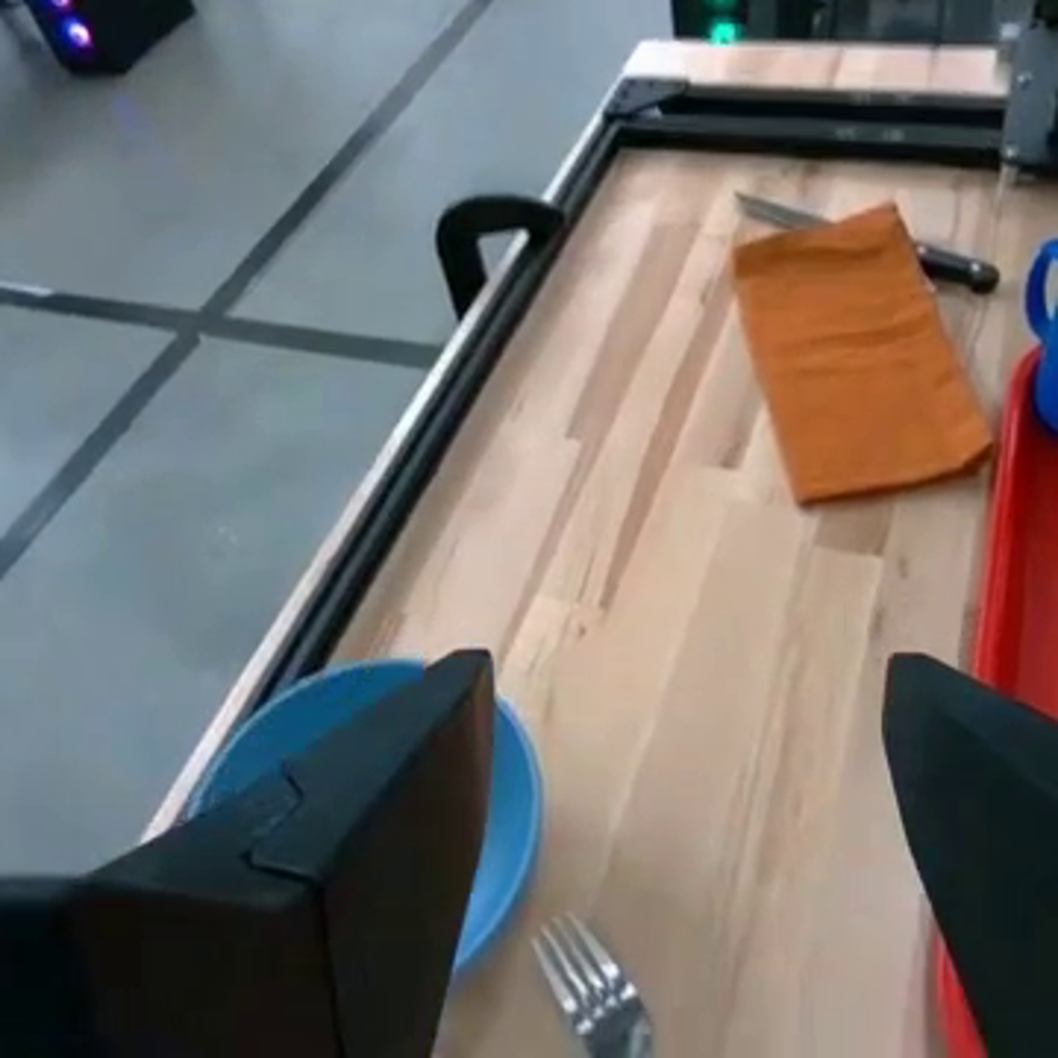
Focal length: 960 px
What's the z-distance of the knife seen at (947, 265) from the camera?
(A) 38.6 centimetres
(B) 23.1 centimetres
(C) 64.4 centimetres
(C) 64.4 centimetres
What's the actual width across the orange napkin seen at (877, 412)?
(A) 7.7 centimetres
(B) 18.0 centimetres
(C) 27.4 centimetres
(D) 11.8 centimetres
(D) 11.8 centimetres
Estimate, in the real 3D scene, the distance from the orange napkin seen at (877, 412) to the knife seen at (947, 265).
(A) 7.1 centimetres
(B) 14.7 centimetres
(B) 14.7 centimetres
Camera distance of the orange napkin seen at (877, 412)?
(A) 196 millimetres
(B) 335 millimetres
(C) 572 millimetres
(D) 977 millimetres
(C) 572 millimetres
